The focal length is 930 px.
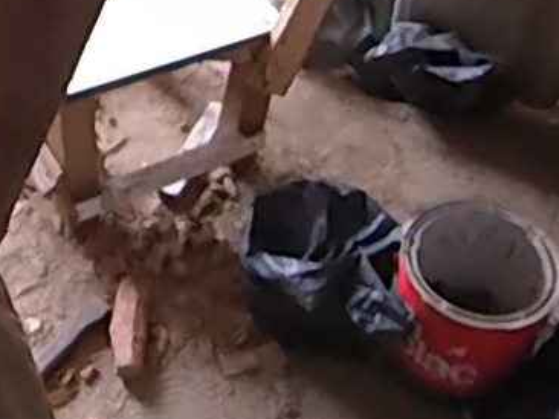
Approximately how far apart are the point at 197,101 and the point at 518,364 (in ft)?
1.819

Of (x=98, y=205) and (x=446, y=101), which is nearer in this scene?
(x=98, y=205)

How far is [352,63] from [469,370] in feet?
1.751

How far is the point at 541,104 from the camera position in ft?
4.306

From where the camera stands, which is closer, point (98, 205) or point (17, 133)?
point (17, 133)

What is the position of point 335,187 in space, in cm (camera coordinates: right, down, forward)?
(5.9, -2.4, 98.9)

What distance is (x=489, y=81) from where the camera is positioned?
126.5 cm

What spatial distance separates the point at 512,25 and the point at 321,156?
30.7 centimetres

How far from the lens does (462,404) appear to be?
0.971 m

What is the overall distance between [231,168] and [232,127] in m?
0.082

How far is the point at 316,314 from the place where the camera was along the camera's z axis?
1014 millimetres

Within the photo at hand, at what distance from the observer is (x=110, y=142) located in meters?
1.200

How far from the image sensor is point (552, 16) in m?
1.178

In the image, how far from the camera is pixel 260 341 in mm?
997

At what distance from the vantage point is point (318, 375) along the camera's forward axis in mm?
983

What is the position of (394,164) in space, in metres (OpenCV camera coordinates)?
(0.147, -0.058, 1.194)

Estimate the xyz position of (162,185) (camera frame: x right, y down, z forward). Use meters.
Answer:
(-0.141, -0.029, 1.114)

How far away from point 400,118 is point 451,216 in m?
0.318

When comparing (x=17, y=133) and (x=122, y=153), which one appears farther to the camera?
(x=122, y=153)

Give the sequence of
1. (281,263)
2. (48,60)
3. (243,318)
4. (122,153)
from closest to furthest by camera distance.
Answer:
(48,60) < (281,263) < (243,318) < (122,153)

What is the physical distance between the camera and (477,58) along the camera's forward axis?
114.6 cm

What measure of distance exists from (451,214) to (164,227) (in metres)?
0.336

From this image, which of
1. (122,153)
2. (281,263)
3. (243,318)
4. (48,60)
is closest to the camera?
(48,60)
